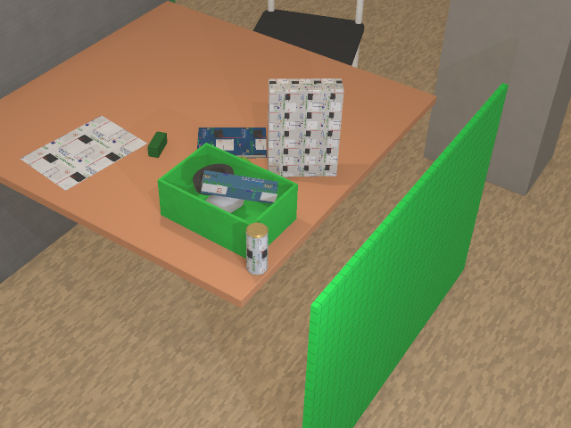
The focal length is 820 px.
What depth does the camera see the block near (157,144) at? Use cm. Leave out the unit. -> 235
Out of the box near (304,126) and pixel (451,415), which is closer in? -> box near (304,126)
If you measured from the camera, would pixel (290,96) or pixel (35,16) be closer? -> pixel (290,96)
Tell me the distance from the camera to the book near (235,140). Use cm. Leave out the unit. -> 242
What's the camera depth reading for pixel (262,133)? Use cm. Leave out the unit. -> 245
